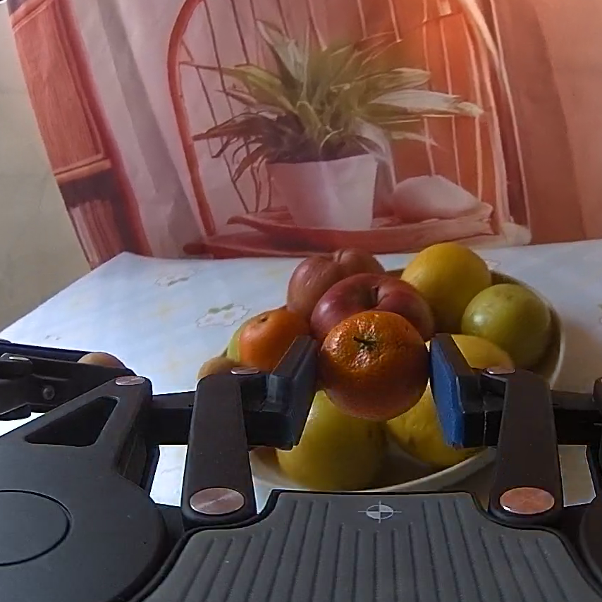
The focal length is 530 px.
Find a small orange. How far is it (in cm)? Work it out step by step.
Position in the image: (371, 359)
Edges: (373, 310), (373, 420)
Apparent size = 420 − 310 = 110 px
Physical size ≈ 3.0 cm
Distance from the camera = focal length × physical size ÷ apparent size = 530 × 3.0 ÷ 110 = 14.5 cm
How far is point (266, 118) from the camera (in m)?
0.583
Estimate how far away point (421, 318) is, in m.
0.245
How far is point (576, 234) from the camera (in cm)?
51.6
